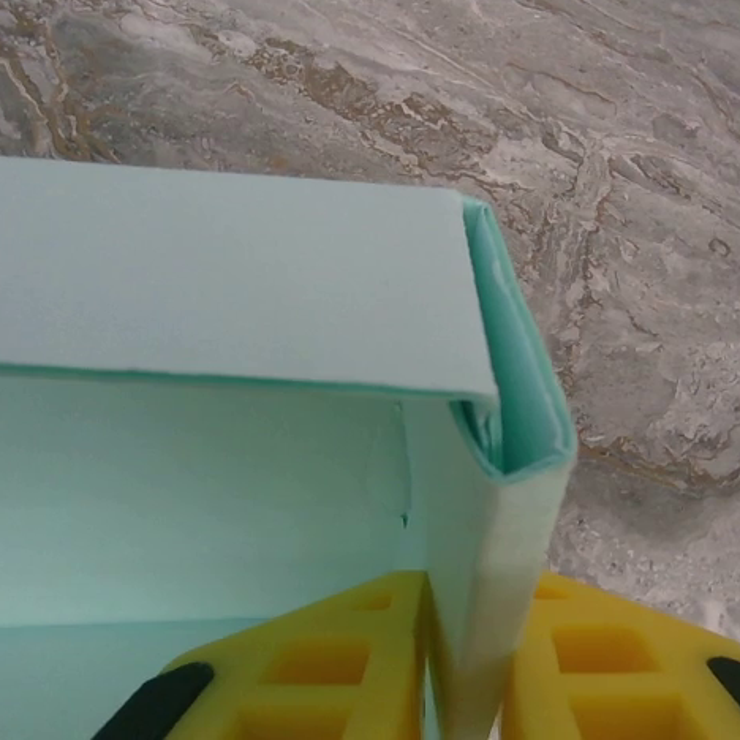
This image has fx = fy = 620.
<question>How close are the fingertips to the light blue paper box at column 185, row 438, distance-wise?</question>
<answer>6.0 cm</answer>
